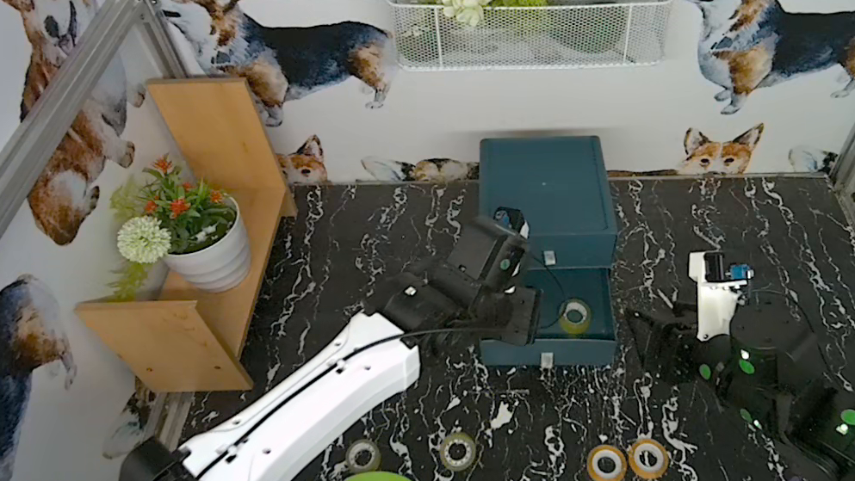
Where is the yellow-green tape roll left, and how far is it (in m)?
(363, 456), 0.899 m
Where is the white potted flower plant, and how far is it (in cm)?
(164, 220), 88.8 cm
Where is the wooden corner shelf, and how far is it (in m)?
(189, 337), 0.839 m
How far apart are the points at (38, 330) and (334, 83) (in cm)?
57.0
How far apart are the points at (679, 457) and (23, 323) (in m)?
0.829
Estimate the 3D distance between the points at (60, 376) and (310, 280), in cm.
38.7
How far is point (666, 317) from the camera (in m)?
0.663
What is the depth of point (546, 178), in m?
0.929
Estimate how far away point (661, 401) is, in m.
0.953
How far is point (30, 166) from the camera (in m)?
0.704
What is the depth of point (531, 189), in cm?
91.7
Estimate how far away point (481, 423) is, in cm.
92.9
